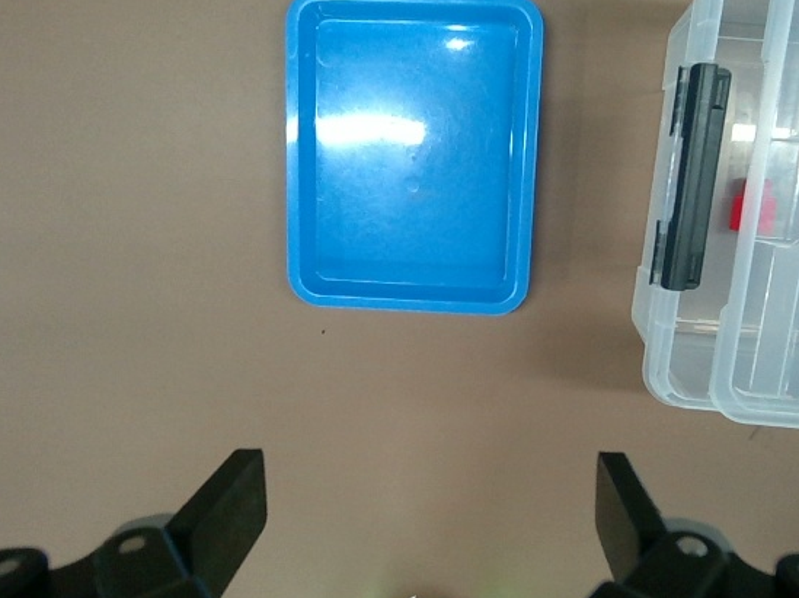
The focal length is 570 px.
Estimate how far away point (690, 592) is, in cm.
9.2
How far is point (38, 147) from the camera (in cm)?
63.2
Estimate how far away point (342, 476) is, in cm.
68.5
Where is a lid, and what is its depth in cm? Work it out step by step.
Location: (414, 83)
Opposite edges: (287, 147), (534, 154)
Size in pixels = sqrt((534 - 287)^2 + (154 - 147)^2) = 247 px
Physical size: about 26.1 cm
Depth = focal length * physical size / size in pixels = 570 * 26.1 / 247 = 60.2 cm
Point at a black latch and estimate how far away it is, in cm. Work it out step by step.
Location: (702, 92)
Opposite edges: (672, 290), (706, 64)
Size in pixels = sqrt((706 - 672)^2 + (290 - 64)^2) = 229 px
Physical size: about 17.6 cm
Depth = focal length * physical size / size in pixels = 570 * 17.6 / 229 = 43.8 cm
